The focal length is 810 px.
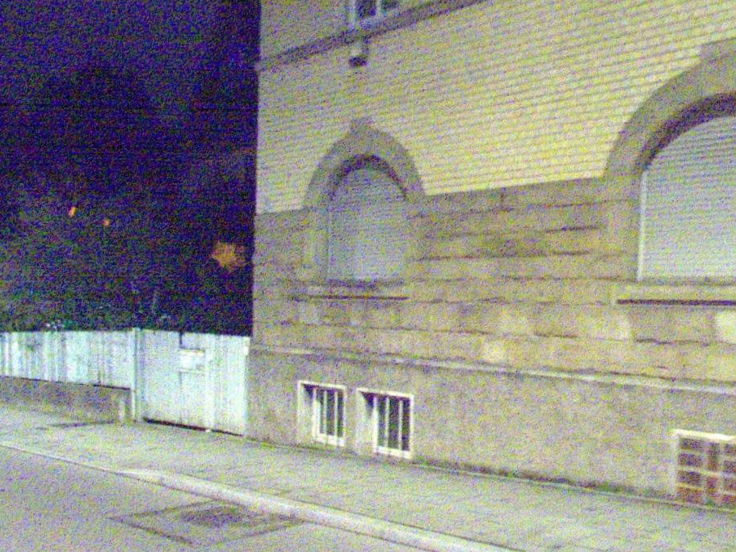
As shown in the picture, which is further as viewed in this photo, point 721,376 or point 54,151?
point 54,151

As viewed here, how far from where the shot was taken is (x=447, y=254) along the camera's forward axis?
28.5 feet

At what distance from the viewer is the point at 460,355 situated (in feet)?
27.5

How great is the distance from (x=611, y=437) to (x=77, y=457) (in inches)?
272

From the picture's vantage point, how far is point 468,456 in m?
8.16

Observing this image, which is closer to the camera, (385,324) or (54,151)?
(385,324)

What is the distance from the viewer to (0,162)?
31.6 metres

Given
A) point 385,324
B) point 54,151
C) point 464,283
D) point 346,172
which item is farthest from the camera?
point 54,151

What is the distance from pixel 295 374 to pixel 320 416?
0.63m

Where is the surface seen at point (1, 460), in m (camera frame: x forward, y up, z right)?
(10.85, -2.27, -4.53)

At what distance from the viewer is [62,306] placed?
1828cm

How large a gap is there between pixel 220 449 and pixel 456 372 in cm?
388

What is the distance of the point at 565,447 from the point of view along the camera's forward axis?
7.19 meters

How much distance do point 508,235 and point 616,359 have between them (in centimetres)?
174

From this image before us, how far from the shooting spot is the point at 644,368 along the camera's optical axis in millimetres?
6665

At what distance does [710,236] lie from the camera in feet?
21.5

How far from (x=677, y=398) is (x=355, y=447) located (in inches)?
171

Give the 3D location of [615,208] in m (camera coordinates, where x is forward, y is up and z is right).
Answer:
(7.01, 0.60, 2.21)

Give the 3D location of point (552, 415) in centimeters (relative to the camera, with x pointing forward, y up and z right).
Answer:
(738, -128, 173)

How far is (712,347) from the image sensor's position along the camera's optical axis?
6219mm

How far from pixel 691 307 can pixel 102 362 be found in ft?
37.5

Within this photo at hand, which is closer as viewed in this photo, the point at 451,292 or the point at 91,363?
the point at 451,292

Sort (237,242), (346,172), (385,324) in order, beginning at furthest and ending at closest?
1. (237,242)
2. (346,172)
3. (385,324)
